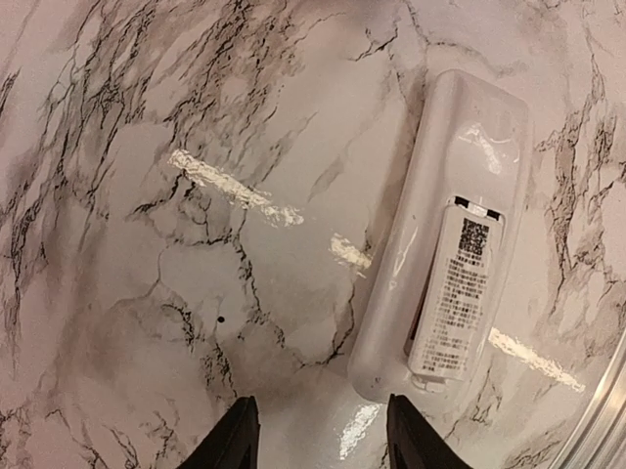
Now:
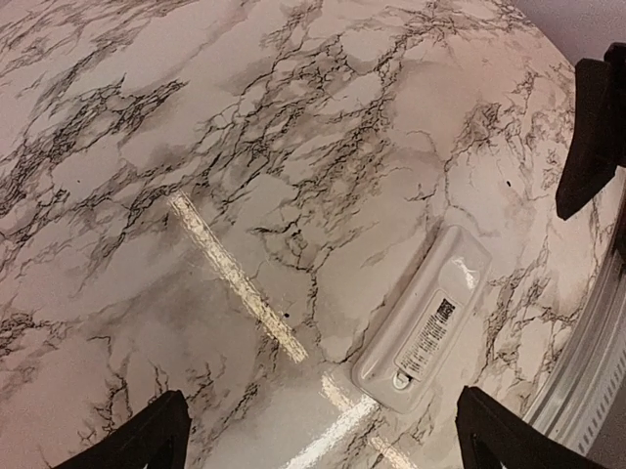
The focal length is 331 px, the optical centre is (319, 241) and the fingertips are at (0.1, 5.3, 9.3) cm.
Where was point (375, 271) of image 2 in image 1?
[335, 196]
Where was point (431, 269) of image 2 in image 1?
[430, 161]
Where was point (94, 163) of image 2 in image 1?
out of view
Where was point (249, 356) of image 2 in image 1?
[198, 389]
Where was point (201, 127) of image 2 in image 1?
[42, 113]
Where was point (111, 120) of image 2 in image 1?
out of view
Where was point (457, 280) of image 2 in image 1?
[480, 168]
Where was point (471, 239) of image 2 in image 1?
[485, 88]
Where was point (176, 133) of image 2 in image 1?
[22, 137]
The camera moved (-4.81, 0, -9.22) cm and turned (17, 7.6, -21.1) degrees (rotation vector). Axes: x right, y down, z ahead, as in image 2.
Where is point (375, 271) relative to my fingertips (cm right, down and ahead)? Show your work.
In image 1: (335, 196)
Lens distortion: small
Without the rotation = (335, 196) rotated by (-17, -7.6, 21.1) degrees = (289, 294)
Disparity in x = 289 - 375 = -86 px
Pixels from centre = 289 - 319 = -30 px
Depth = (focal length * move right - pixels from centre * move ahead) / disparity = (331 * (-4.81) - (-30) * (-9.22)) / (-86) = (-1592.11 - 276.6) / (-86) = -1868.71 / (-86) = 21.7 cm
Right of the camera = (x - centre x) * depth / focal length = (375 - 319) * 21.7 / 331 = 3.7 cm
Down from the camera = (y - centre y) * depth / focal length = (271 - 241) * 21.7 / 331 = 2.0 cm
From the fingertips = (right, down, depth) - fingertips = (3.7, 2.0, 21.7) - (0.1, 5.3, 9.3) = (3.6, -3.3, 12.4) cm
Would closing now pinch that exact spot? no
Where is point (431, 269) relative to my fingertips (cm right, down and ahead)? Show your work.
In image 1: (430, 161)
Lens distortion: small
Without the rotation = (430, 161) rotated by (-17, -7.6, 21.1) degrees = (385, 295)
Disparity in x = 385 - 431 = -46 px
Pixels from centre = 385 - 319 = 66 px
Depth = (focal length * move right - pixels from centre * move ahead) / disparity = (331 * (-4.81) - 66 * (-9.22)) / (-46) = (-1592.11 - (-608.52)) / (-46) = -983.59 / (-46) = 21.4 cm
Right of the camera: about 7.6 cm
Down from the camera: about 1.9 cm
From the fingertips = (right, down, depth) - fingertips = (7.6, 1.9, 21.4) - (0.1, 5.3, 9.3) = (7.5, -3.4, 12.1) cm
Would closing now pinch that exact spot? no
